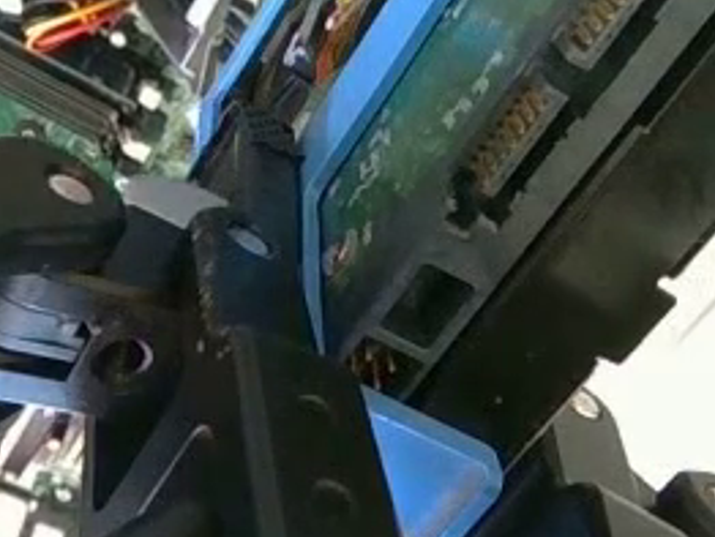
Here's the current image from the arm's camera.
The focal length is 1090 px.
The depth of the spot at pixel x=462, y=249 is 0.108 meters.
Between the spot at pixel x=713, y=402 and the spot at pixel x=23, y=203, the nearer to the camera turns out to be the spot at pixel x=23, y=203.
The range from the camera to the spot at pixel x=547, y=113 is 0.104 meters.
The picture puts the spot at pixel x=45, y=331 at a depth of 0.107 meters.
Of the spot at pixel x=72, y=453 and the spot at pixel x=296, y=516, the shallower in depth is the spot at pixel x=296, y=516.
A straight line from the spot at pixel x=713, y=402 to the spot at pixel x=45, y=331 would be 0.425 meters long.
